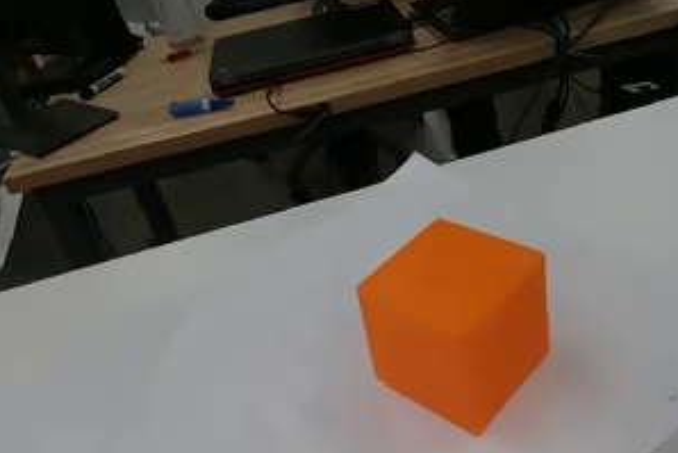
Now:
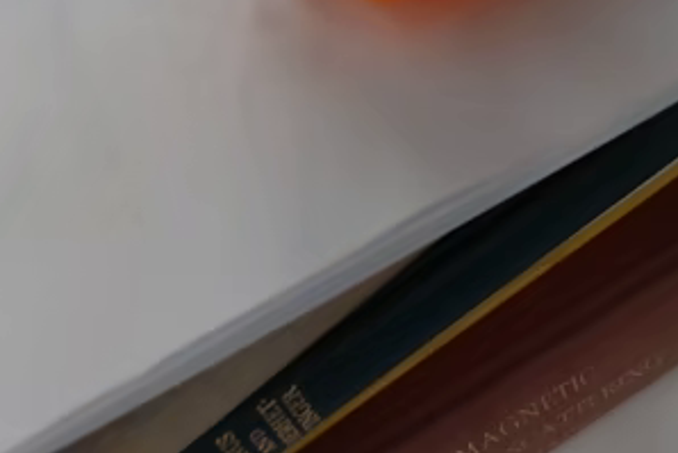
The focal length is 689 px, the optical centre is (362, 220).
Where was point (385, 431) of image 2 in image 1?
out of view
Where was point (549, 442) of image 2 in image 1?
out of view
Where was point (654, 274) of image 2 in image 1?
out of view
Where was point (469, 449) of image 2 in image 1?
out of view
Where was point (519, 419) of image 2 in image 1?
out of view
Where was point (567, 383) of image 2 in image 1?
out of view
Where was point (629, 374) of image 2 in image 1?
out of view
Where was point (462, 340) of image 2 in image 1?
out of view
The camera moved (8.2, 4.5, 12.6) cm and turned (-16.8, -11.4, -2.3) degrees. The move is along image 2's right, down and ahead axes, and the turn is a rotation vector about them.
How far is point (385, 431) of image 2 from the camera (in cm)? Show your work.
Match in image 1: out of view, so can't triangulate
Estimated depth: about 16.2 cm
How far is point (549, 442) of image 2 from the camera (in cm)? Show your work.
Match in image 1: out of view, so can't triangulate
Estimated depth: about 18.3 cm
